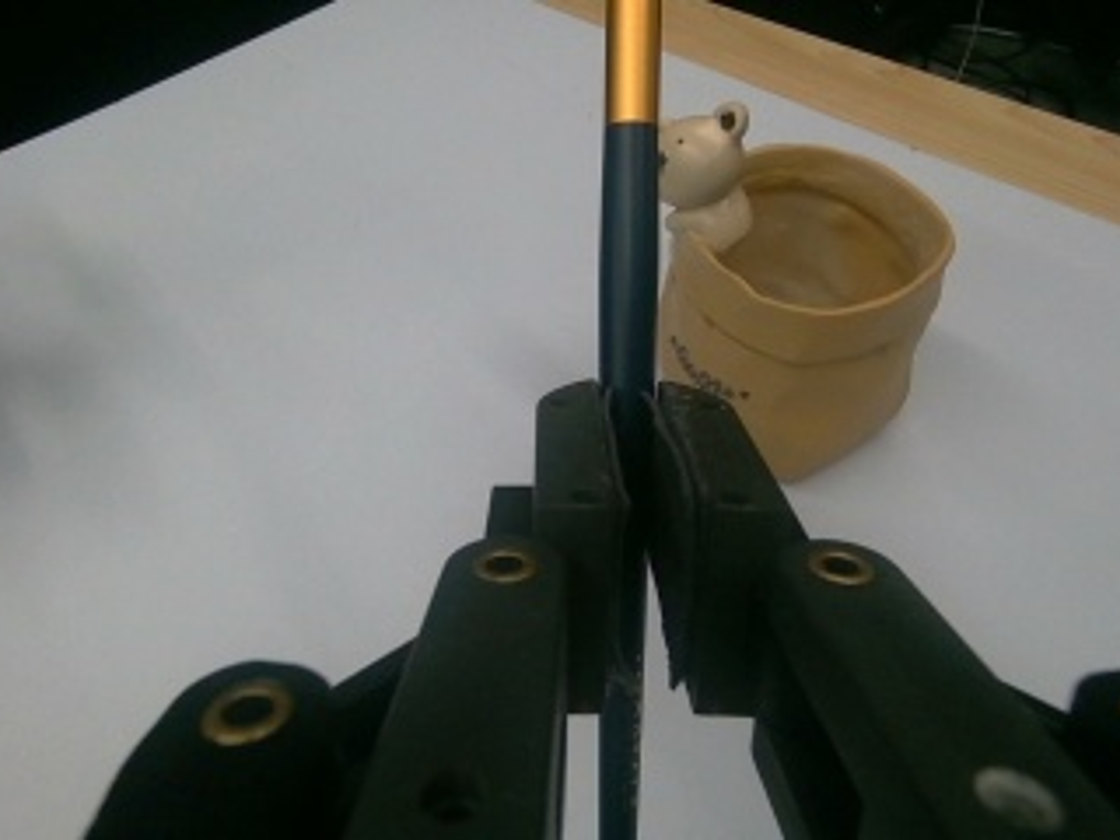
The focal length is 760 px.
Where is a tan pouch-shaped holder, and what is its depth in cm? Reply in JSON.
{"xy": [806, 327], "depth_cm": 19.3}
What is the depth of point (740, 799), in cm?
19.3
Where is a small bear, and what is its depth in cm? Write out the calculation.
Location: (701, 141)
Endpoints: (702, 118), (706, 244)
Span in the image = sqrt((706 - 702)^2 + (244 - 118)^2) = 126 px
Physical span: about 3.3 cm
Distance = focal length * physical span / span in the image = 760 * 3.3 / 126 = 19.9 cm
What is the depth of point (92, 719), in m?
0.227
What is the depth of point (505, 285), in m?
0.329
